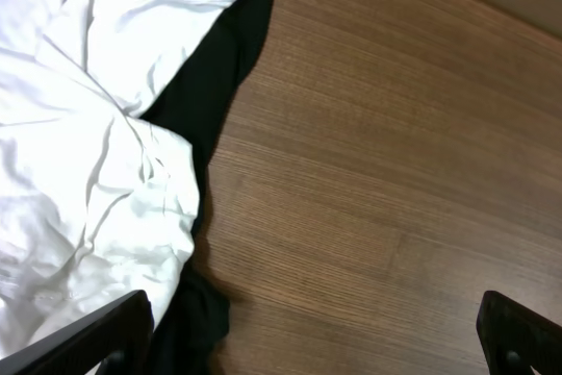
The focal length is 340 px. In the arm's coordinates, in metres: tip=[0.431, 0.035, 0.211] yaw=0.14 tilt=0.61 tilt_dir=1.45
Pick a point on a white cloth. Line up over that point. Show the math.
White cloth: at (69, 156)
Spot straight below the gripper: (274, 255)
Gap right in the picture ≈ -0.160 m
Gap up in the picture ≈ 0.076 m
Picture right, in the arm's axes = (cos(yaw), sin(yaw)) = (cos(0.14), sin(0.14)) = (0.990, 0.140)
Picture up, in the arm's axes = (-sin(yaw), cos(yaw)) = (-0.140, 0.990)
Move = gap right * picture right + gap up * picture up = -0.160 * (0.990, 0.140) + 0.076 * (-0.140, 0.990) = (-0.169, 0.053) m
Target = tip + move = (0.431, 0.035) + (-0.169, 0.053) = (0.262, 0.088) m
Distance to move = sqrt((-0.169)^2 + 0.053^2) = 0.177 m
Lined up to begin with (within 0.02 m)? 0.177 >= 0.02, so no
